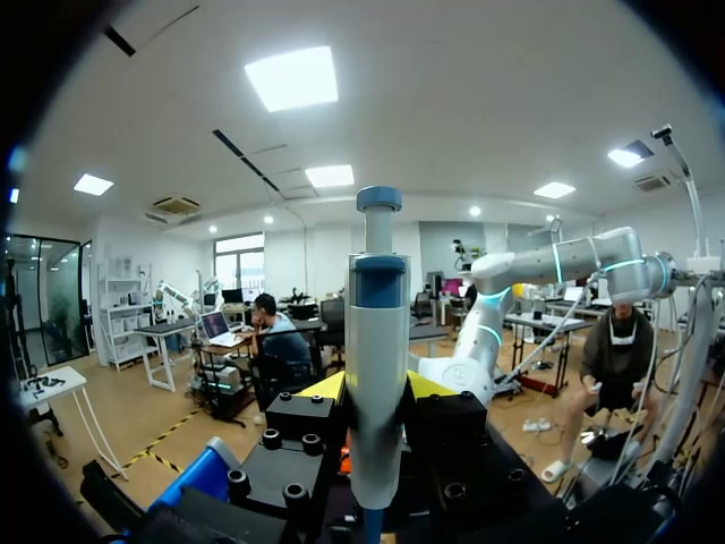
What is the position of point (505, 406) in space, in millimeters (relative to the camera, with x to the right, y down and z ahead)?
(1220, 1141, 1785)

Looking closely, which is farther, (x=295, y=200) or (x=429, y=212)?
(x=429, y=212)

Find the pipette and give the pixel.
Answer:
(376, 375)

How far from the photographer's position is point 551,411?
146.6 centimetres

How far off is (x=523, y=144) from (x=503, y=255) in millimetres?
2443

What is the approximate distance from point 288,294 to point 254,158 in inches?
140.33

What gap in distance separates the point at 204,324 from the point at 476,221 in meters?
5.819

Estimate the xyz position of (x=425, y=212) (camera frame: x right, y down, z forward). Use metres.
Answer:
(1.057, -1.476, 4.777)

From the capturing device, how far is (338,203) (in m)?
4.015

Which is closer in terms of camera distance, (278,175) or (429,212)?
(278,175)

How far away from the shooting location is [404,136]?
6.988 feet

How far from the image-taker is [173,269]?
12.911 feet

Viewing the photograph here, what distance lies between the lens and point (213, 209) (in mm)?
3473

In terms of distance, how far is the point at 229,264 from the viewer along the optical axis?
5388mm

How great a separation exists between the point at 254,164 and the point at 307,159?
64.9 cm

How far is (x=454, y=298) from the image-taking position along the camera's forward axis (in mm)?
4565

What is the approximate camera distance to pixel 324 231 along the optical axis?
209.92 inches
